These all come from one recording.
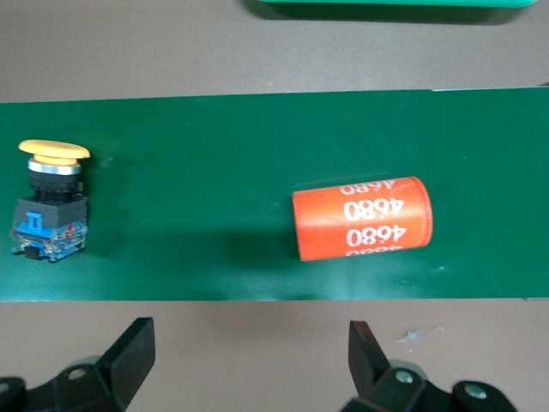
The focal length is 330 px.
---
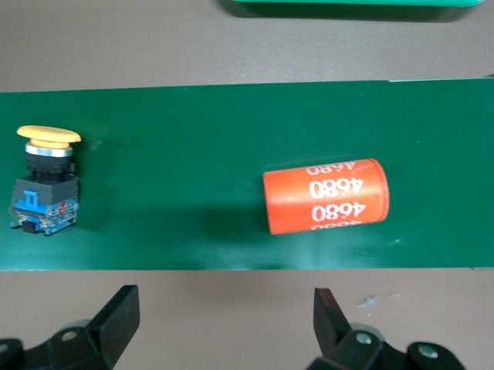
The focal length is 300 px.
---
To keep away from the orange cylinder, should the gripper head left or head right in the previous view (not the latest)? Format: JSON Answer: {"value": "left"}
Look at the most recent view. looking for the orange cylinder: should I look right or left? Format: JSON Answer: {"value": "right"}
